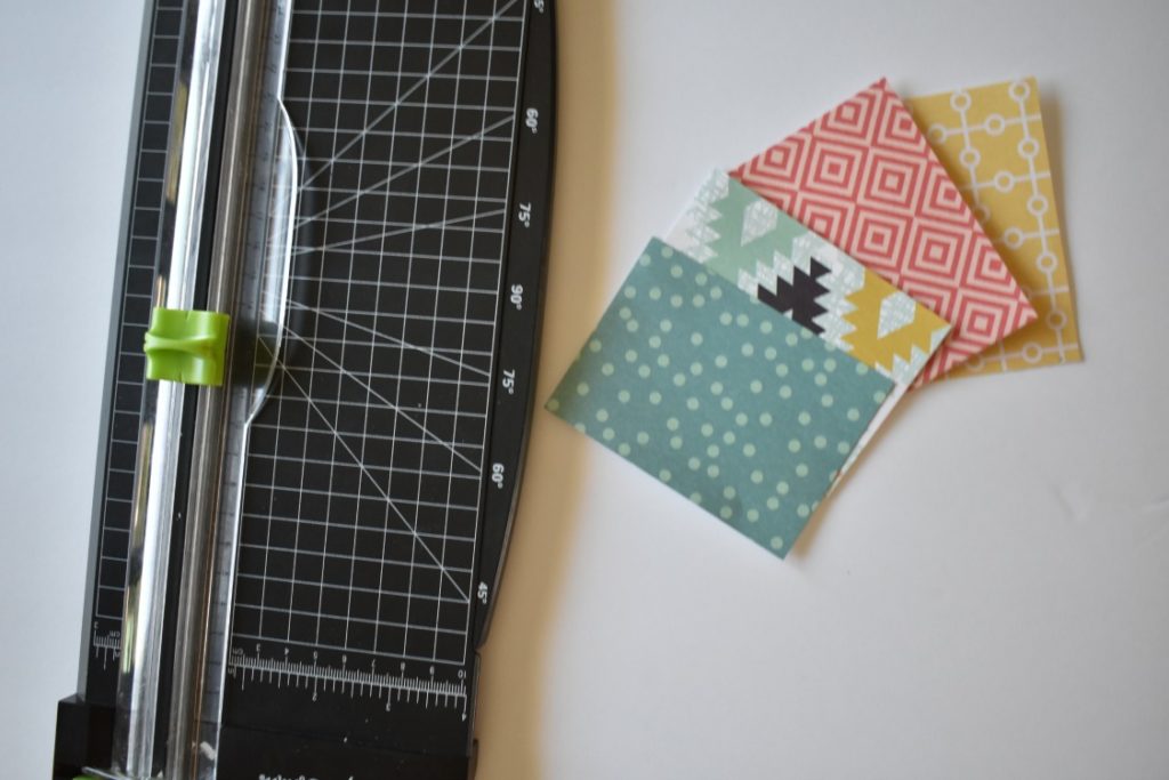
How long do you think the coral diamond pattern paper at pixel (895, 217) is? -> Approx. 101 mm
How much jaw opening does the teal polka dot paper at pixel (719, 396) require? -> Approx. 72 mm
Which is bigger, really: the yellow paper with circle pattern at pixel (1008, 209) or the stack of patterned paper at pixel (828, 299)? -> The stack of patterned paper
